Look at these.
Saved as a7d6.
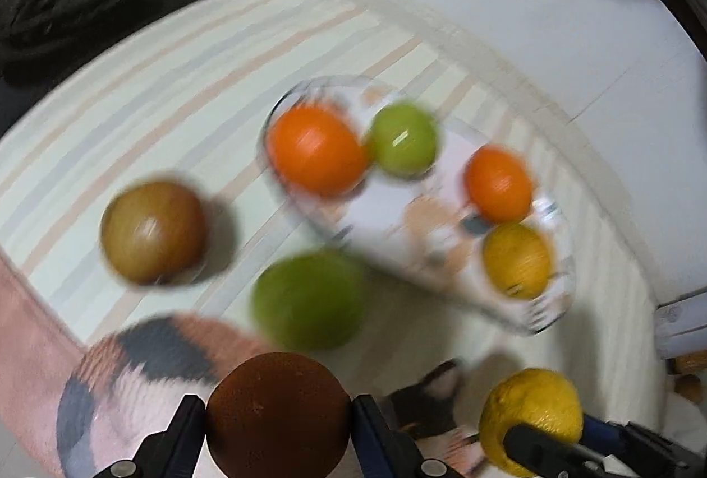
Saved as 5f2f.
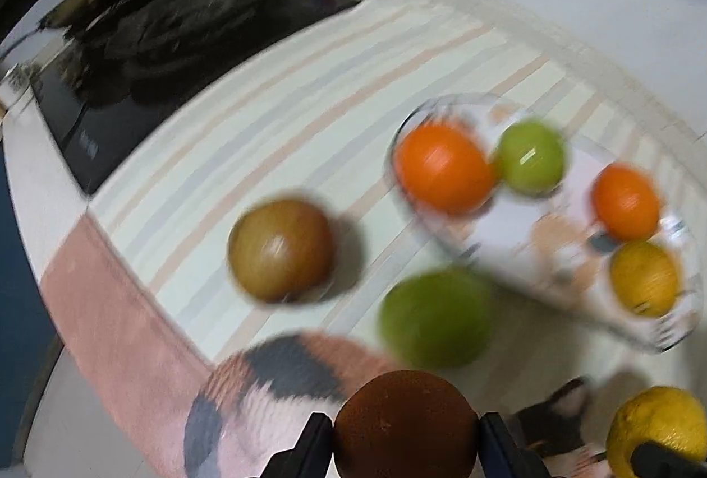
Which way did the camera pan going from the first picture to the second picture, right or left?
left
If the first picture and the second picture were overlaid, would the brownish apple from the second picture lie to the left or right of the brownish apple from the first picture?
right
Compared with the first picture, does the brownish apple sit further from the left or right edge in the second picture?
left
